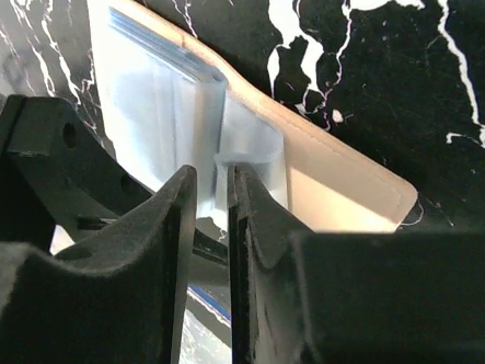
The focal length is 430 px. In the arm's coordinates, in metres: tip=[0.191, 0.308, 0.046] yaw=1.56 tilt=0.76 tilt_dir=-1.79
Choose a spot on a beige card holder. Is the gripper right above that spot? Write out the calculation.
Beige card holder: pixel (339, 192)
Spot straight below the gripper: (252, 138)
Error right in the picture ≈ 0.037 m
Error up in the picture ≈ -0.004 m
Picture right, in the arm's axes = (cos(yaw), sin(yaw)) = (cos(1.56), sin(1.56)) = (0.011, 1.000)
Picture up, in the arm's axes = (-sin(yaw), cos(yaw)) = (-1.000, 0.011)
Move = error right × picture right + error up × picture up = 0.037 × (0.011, 1.000) + (-0.004) × (-1.000, 0.011) = (0.004, 0.037) m
Goal = tip + move = (0.191, 0.308) + (0.004, 0.037) = (0.195, 0.345) m
Length of the move = √(0.004² + 0.037²) = 0.037 m
Lined up (within 0.02 m)? 0.037 ≥ 0.02, so no
